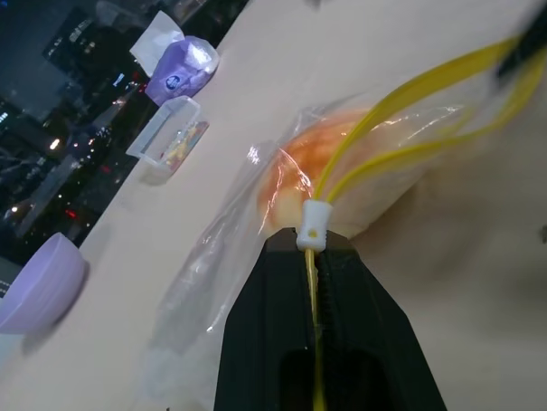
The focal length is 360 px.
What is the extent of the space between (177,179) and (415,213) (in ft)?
1.083

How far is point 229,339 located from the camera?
6.2 cm

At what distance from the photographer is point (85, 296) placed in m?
0.428

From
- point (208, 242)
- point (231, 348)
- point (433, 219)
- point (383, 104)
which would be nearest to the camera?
point (231, 348)

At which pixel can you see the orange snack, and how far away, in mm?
(313, 164), 174 mm

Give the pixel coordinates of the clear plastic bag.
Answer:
(214, 253)

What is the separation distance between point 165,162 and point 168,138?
0.057 m

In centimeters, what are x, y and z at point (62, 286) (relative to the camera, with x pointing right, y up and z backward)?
(-24.3, -9.4, -40.3)

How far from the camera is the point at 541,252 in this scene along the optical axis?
0.130 m

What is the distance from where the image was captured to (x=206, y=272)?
259 millimetres

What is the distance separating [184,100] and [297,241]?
43.2cm

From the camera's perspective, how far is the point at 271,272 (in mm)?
71

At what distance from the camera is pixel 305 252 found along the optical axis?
0.263ft

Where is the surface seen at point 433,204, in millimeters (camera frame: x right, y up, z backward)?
(75, 0, -169)

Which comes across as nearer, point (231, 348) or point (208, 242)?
point (231, 348)

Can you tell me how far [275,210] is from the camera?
0.178 metres

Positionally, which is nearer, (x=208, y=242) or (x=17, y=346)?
(x=208, y=242)

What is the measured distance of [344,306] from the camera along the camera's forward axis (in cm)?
6.5

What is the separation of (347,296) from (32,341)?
0.558 meters
